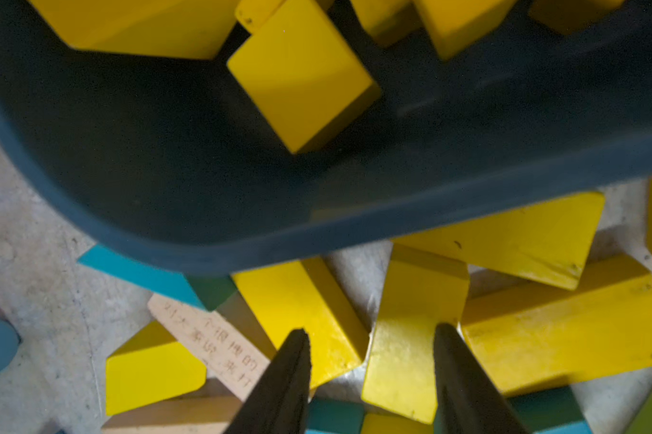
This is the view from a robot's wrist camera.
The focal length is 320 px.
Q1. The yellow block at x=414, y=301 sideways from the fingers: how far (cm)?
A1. 1.4 centimetres right

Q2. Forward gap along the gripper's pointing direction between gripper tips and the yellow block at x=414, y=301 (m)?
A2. 0.010 metres

